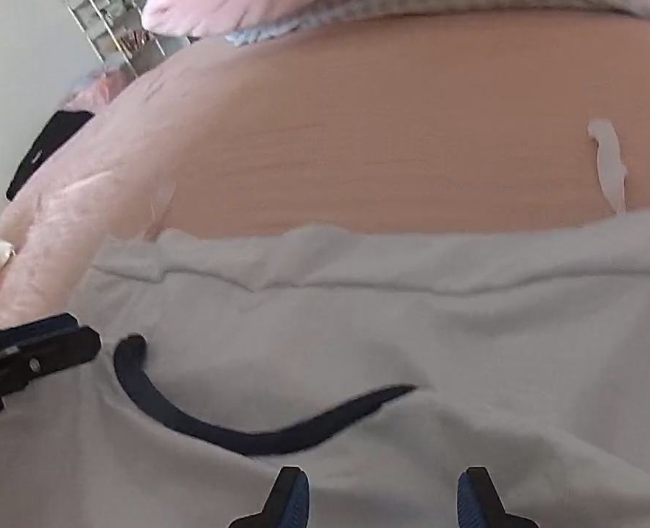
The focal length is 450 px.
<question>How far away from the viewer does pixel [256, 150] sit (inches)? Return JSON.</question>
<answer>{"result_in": 15.2}</answer>
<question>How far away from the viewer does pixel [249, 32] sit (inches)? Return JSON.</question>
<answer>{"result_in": 31.1}</answer>
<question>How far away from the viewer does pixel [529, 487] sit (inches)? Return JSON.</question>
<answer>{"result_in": 4.0}</answer>
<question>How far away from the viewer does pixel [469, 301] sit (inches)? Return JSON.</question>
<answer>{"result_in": 6.7}</answer>
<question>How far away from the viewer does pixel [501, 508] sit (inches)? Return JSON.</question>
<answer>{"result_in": 3.2}</answer>
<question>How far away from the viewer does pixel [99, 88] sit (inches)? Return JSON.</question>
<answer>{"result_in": 74.9}</answer>
